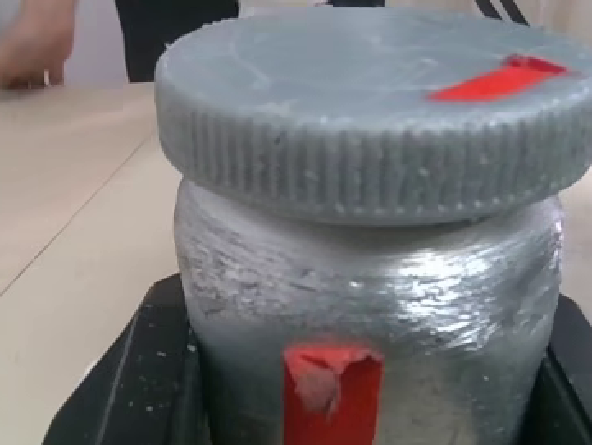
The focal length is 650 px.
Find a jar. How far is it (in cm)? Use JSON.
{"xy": [369, 211], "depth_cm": 5.4}
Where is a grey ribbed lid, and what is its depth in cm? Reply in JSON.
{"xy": [300, 112], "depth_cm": 5.5}
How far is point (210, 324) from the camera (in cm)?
6.8
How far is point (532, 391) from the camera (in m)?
0.073
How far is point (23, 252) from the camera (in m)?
0.420
